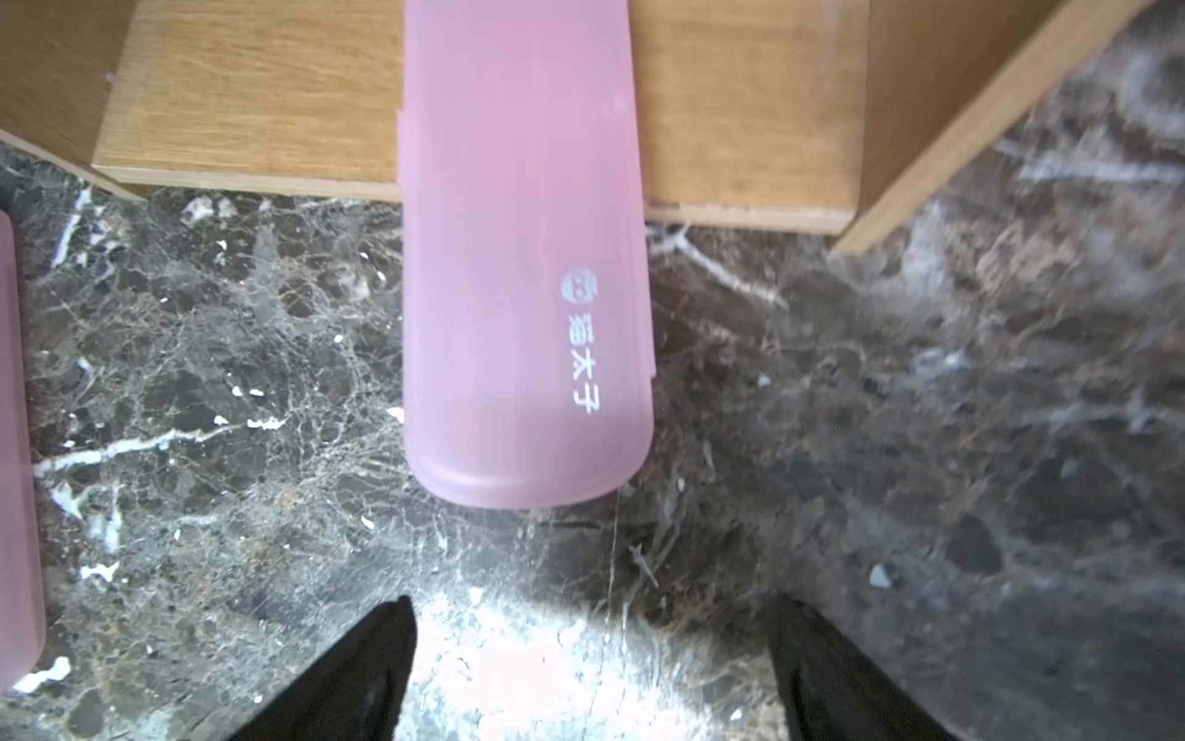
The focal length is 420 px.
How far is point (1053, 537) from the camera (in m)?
0.13
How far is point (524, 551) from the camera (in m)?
0.15
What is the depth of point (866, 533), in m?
0.14
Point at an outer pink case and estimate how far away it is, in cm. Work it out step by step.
Pixel: (528, 335)
Endpoints: (405, 255), (645, 250)
Size in pixels = √((645 - 405)² + (255 - 250)²) = 240 px
Physical size ≈ 7.5 cm
Depth = focal length · physical size / size in pixels = 420 · 7.5 / 240 = 13.1 cm
